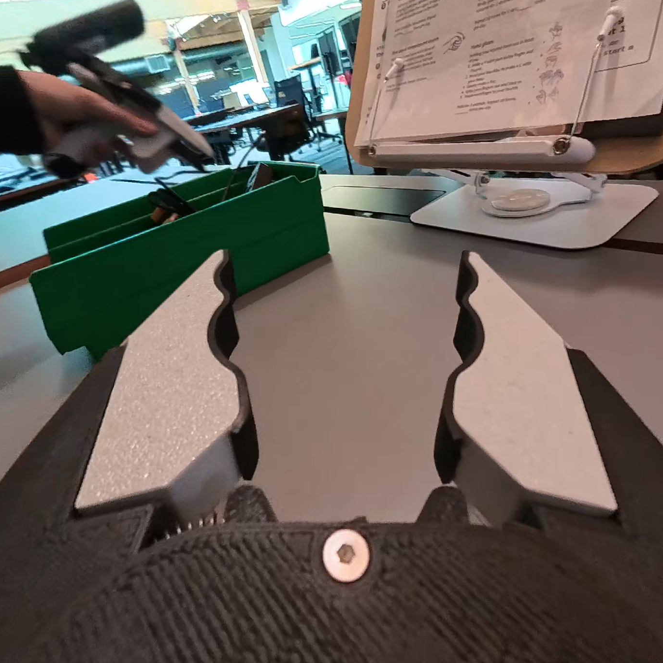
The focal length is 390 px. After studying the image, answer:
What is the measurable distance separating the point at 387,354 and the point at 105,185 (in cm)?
158.7

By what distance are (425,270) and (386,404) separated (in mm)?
173

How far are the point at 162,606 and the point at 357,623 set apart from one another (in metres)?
0.023

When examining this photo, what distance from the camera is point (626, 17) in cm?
22.5

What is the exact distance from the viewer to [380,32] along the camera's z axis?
15.11 inches

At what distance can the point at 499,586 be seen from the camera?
50 millimetres

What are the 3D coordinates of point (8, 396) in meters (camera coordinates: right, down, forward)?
(-0.288, 0.054, 0.372)

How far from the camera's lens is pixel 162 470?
68mm

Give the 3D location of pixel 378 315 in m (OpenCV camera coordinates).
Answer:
(0.041, -0.016, 0.328)

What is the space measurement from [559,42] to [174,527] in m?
0.365

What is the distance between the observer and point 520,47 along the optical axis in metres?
0.277

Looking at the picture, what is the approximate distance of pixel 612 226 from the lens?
13.41 inches

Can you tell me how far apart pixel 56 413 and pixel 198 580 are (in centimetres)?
4.5

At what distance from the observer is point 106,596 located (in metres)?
0.051

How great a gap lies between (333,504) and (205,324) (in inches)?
5.68

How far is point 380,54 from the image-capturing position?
1.269 feet

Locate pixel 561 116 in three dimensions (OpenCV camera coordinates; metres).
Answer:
(0.168, -0.158, 0.258)

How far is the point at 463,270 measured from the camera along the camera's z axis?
0.389ft
